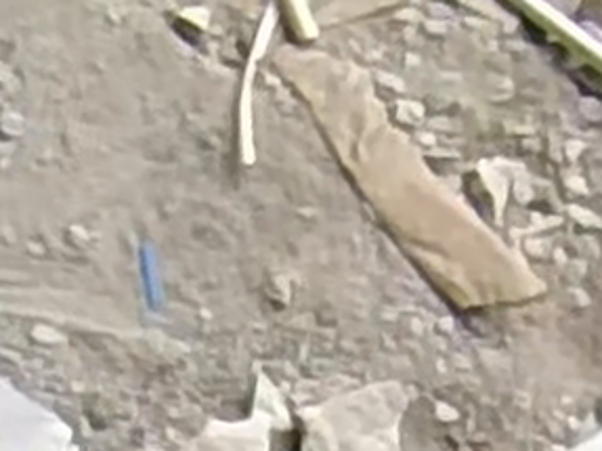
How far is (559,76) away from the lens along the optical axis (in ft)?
2.331

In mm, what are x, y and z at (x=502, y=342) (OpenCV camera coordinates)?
(75, 45, 636)

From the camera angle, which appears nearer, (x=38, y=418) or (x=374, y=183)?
(x=38, y=418)

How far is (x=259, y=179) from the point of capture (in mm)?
663

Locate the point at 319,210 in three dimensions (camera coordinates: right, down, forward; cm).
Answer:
(0.7, -0.6, 65.7)

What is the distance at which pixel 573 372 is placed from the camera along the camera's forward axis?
63.4 centimetres

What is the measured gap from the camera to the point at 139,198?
64.9 cm

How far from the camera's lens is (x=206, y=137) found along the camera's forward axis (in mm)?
670

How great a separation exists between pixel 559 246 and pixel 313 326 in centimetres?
10.7

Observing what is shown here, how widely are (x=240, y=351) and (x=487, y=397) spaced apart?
0.304 ft

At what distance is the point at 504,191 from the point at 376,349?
0.294 ft

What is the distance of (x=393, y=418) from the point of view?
0.601m

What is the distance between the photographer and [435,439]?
611 millimetres

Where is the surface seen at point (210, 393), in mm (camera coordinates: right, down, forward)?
(-33, 62, 607)

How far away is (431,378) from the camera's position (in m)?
0.622

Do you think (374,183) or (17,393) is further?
(374,183)

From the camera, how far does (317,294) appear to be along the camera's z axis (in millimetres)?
634

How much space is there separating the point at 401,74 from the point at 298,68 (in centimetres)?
4.2

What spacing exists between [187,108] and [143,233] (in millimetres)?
63

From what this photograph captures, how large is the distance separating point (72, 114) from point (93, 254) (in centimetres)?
6.5
